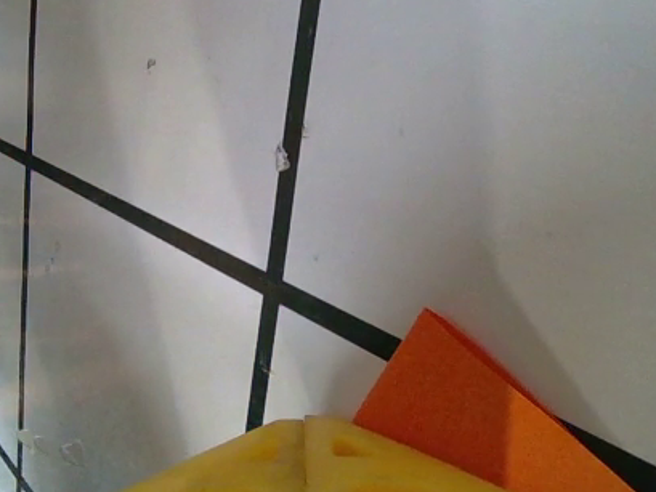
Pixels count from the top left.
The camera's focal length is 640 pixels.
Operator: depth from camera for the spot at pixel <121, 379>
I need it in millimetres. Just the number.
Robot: 141
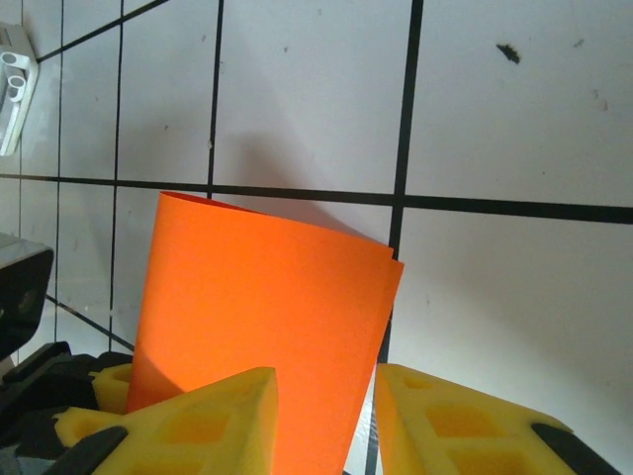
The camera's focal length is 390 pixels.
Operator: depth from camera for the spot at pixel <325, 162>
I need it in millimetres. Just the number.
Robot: 143
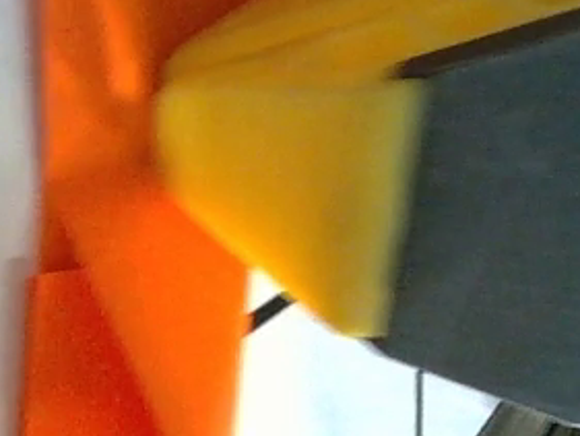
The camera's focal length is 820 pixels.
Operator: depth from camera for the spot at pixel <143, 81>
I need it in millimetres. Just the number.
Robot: 110
